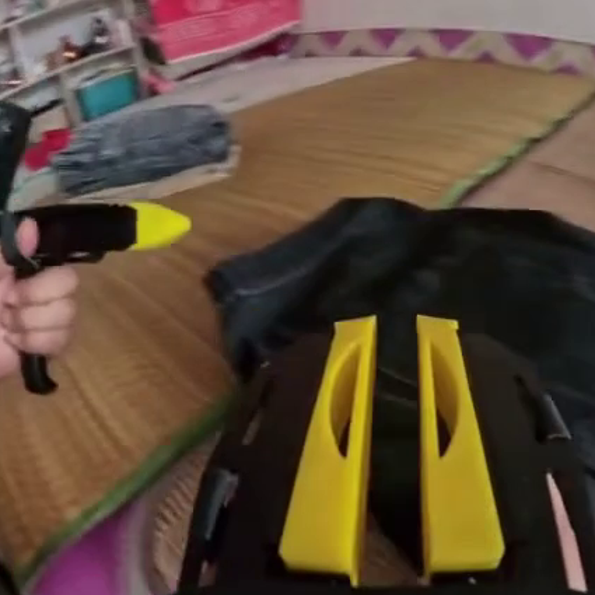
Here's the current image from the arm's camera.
(1) Estimate how far the point at column 157, row 48 lies from the point at column 219, row 56 in the physical scene.
(a) 0.7 ft
(b) 1.0 ft
(c) 0.5 ft
(d) 1.4 ft
Solution: (d) 1.4 ft
(2) how far away is the point at column 546, row 41 from the camera in this shot
(a) 2.5 ft
(b) 9.9 ft
(c) 4.9 ft
Solution: (c) 4.9 ft
(3) Can you measure the point at column 192, row 275 to the point at column 472, row 17?
(a) 4.7 ft
(b) 2.1 ft
(c) 7.1 ft
(d) 3.1 ft
Solution: (c) 7.1 ft
(4) What's the z-distance of the point at column 265, row 213 from the camera?
(a) 0.7 ft
(b) 2.3 ft
(c) 1.3 ft
(d) 4.1 ft
Solution: (b) 2.3 ft
(5) What's the depth of the point at column 284, row 16 in this frame?
(a) 8.4 ft
(b) 4.7 ft
Solution: (a) 8.4 ft
